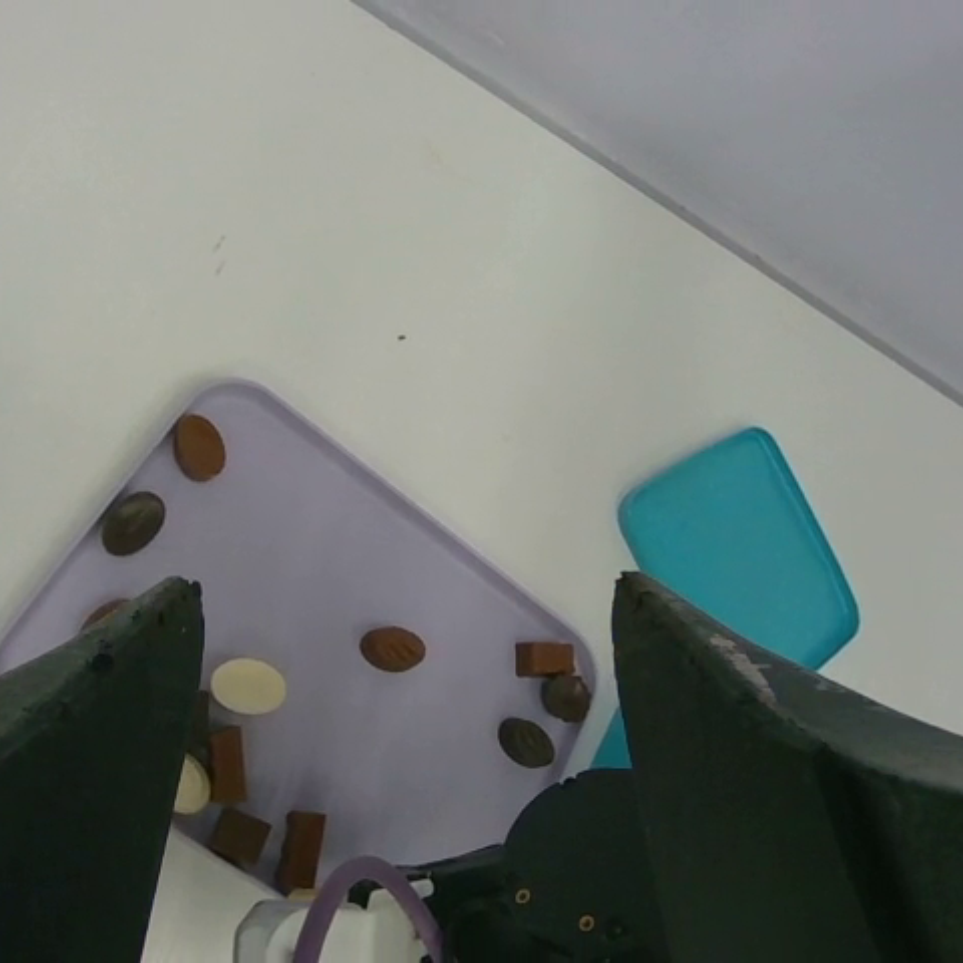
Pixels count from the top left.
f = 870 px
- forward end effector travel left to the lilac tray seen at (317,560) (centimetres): 19.8
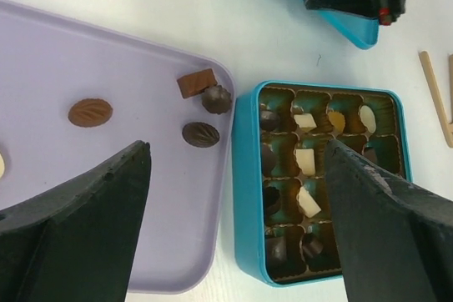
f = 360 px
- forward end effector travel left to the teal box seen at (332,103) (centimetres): 17.0
